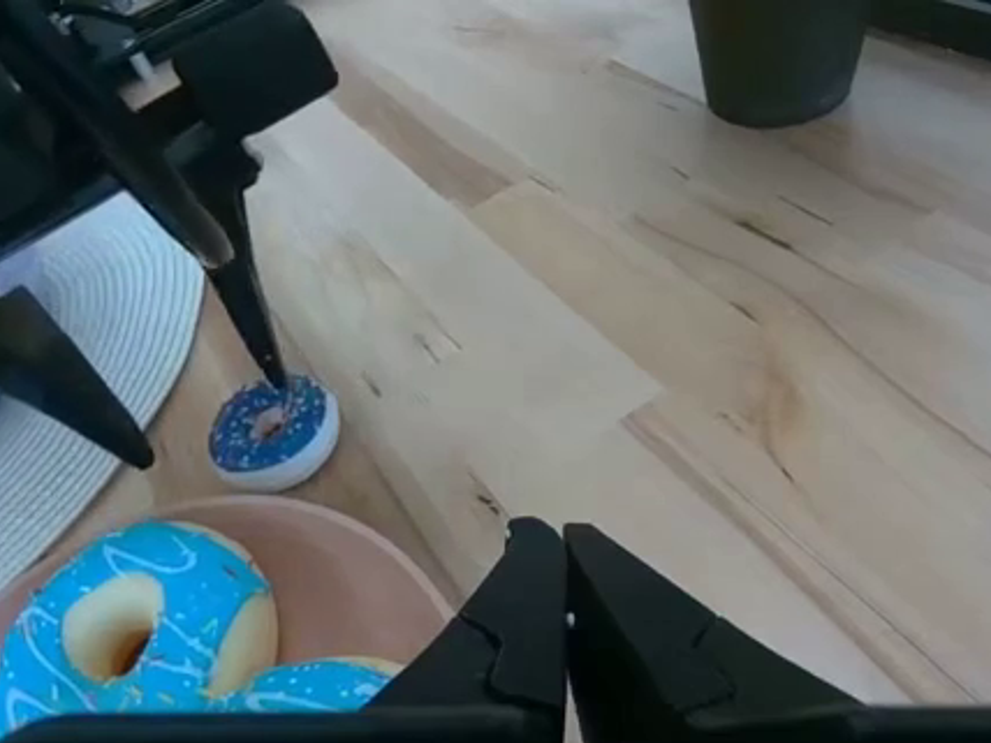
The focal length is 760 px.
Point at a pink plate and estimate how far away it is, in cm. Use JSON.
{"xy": [360, 602], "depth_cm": 21.7}
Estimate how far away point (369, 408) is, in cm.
28.6
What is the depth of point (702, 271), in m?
0.290
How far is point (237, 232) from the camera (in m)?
0.227
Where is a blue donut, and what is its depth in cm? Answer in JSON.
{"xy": [144, 633], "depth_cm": 21.1}
